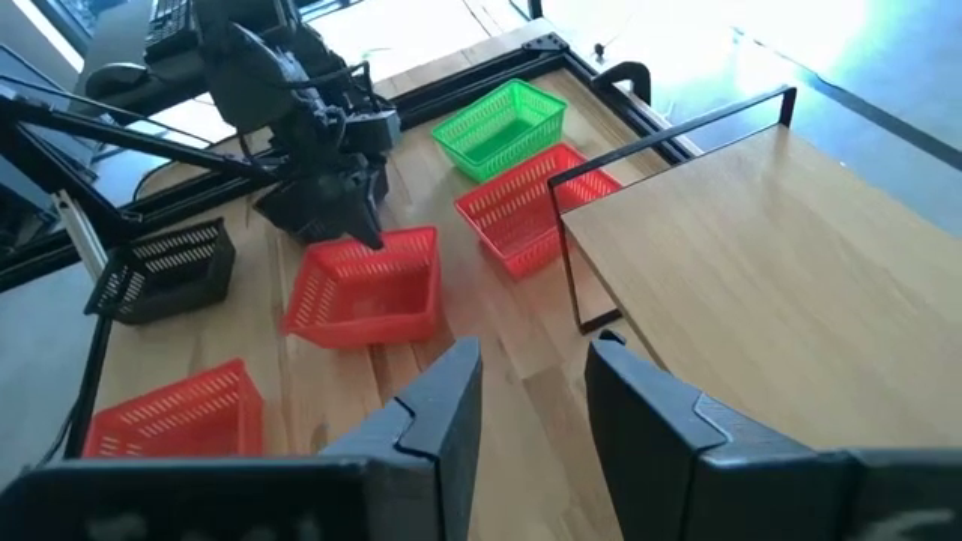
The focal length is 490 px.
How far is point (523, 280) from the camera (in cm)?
54.0
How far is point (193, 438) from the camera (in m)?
0.492
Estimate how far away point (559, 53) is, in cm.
79.7
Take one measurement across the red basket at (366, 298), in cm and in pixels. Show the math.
Actual span: about 15.2 cm
Edges: (292, 296), (439, 281)
Span in pixels = sqrt((439 - 292)^2 + (296 - 281)^2) = 148 px
